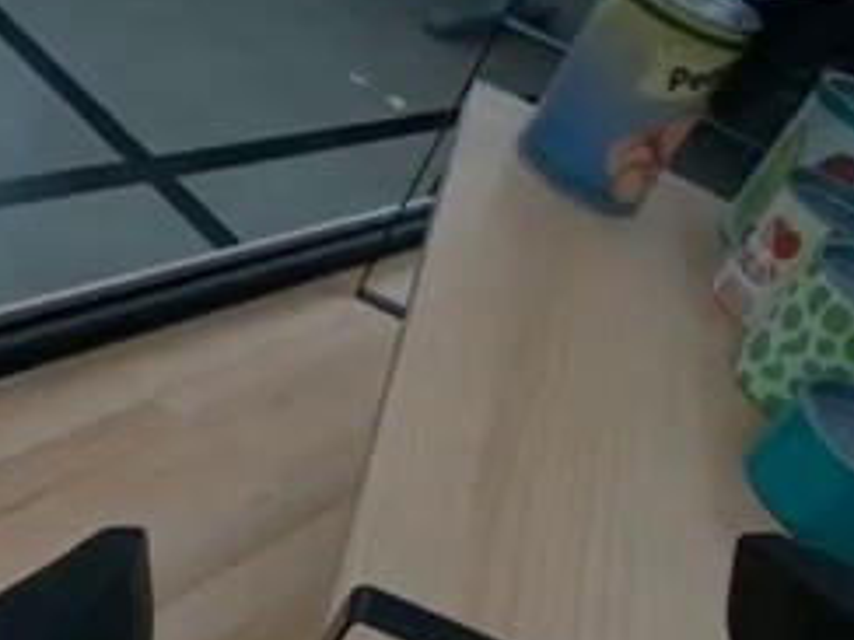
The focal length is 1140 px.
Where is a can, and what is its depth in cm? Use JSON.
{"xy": [673, 22], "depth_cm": 46.9}
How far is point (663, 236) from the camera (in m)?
0.532
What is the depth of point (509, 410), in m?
0.378
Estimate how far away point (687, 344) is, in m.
0.462
